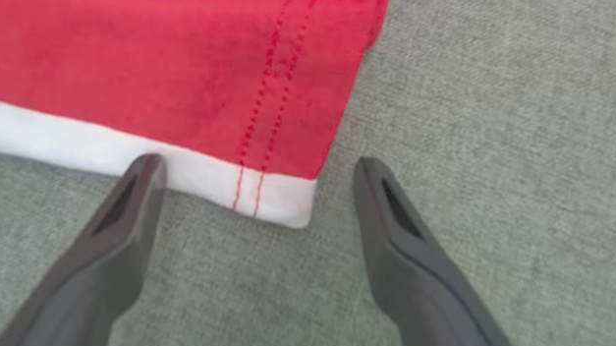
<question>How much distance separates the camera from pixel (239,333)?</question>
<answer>In this image, the depth of pixel (239,333) is roughly 10.5 cm.</answer>
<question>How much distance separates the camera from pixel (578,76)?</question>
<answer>The range from the camera to pixel (578,76) is 11.6 cm.</answer>
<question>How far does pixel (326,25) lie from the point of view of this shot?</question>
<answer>From the lens, pixel (326,25) is about 9.9 cm away.</answer>
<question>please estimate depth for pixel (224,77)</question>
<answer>The estimated depth of pixel (224,77) from the camera is 10.2 cm.</answer>
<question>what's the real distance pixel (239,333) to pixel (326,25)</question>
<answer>The straight-line distance between pixel (239,333) and pixel (326,25) is 6.7 cm.</answer>
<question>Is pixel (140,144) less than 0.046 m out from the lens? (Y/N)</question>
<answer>N.</answer>
